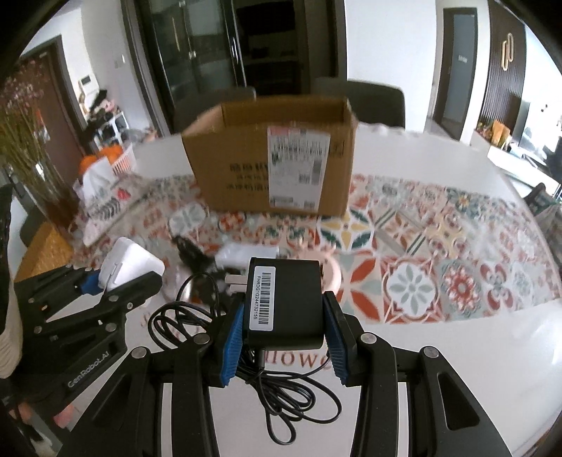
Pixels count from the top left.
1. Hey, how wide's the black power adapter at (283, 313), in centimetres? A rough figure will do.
around 4 cm
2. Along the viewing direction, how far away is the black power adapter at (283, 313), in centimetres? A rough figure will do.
around 11 cm
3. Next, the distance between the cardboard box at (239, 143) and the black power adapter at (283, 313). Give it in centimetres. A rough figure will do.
around 23 cm
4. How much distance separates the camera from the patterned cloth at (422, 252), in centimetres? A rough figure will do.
around 28 cm
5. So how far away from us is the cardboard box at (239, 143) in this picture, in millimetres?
around 261 mm
